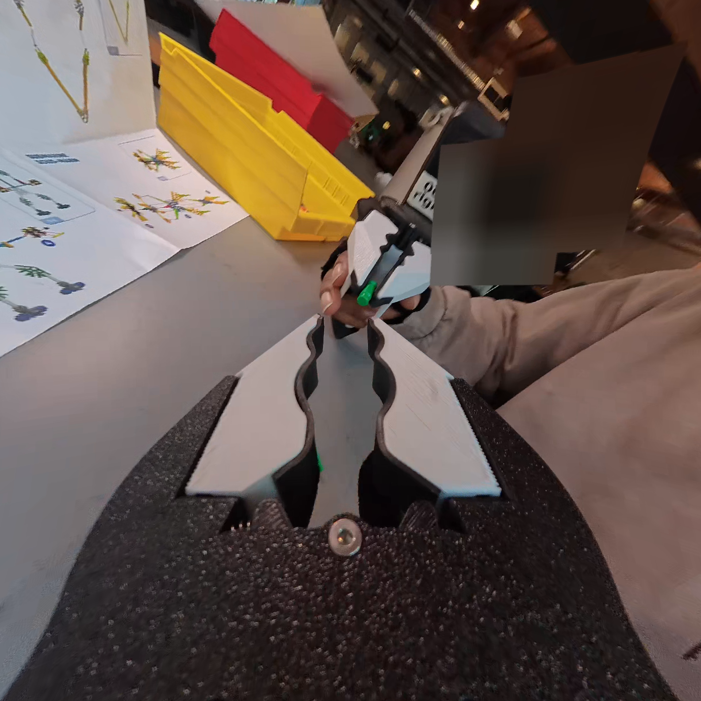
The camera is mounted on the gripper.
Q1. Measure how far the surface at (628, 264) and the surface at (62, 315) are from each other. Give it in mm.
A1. The estimated distance from the surface at (62, 315) to the surface at (628, 264) is 6400 millimeters.

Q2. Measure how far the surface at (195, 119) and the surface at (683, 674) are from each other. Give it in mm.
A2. The estimated distance from the surface at (683, 674) to the surface at (195, 119) is 687 millimeters.

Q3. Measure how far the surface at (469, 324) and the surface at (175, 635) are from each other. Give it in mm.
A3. The estimated distance from the surface at (175, 635) to the surface at (469, 324) is 381 millimeters.

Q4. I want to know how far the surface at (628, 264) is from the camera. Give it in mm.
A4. The surface at (628, 264) is at a depth of 4556 millimeters.

